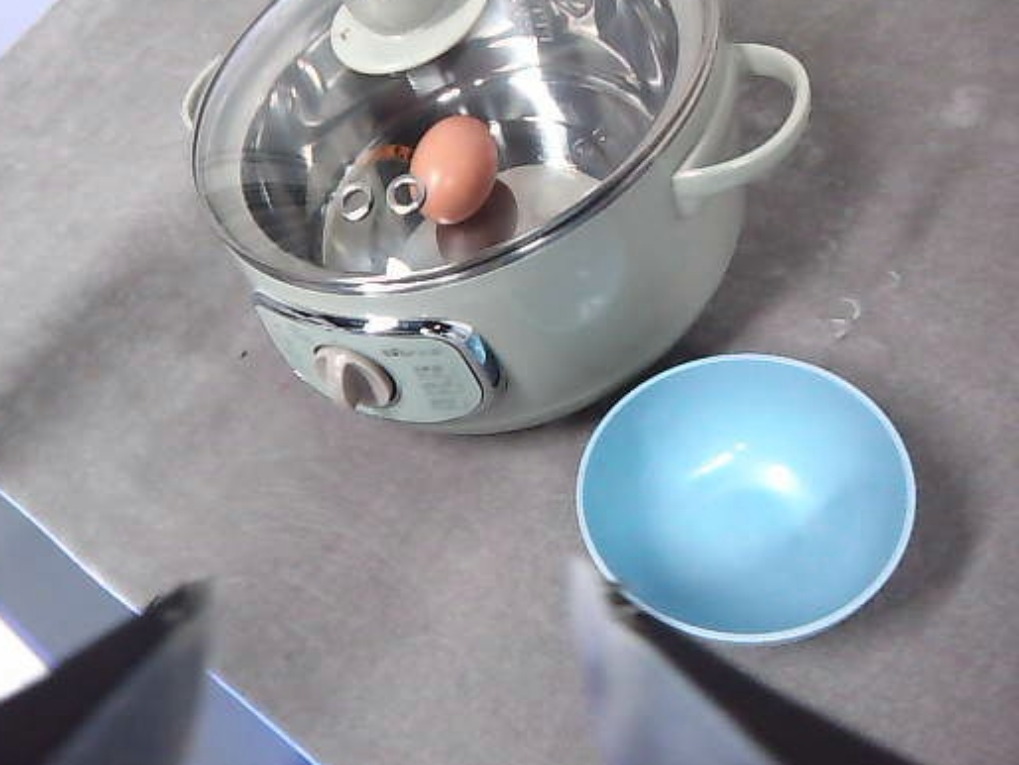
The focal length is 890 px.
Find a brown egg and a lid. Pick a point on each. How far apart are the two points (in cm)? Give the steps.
Brown egg: pixel (456, 157), depth: about 43.4 cm
Lid: pixel (567, 62), depth: about 45.3 cm
Gap in the image plane: about 7.8 cm
Depth gap = 45.3 - 43.4 = 1.9 cm
Straight-line distance = sqrt(gap in the image plane^2 + depth gap^2) = sqrt(7.8^2 + 1.9^2) = 8.0 cm
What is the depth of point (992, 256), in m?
0.407
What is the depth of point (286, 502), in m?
0.478
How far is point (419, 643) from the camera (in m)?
0.414
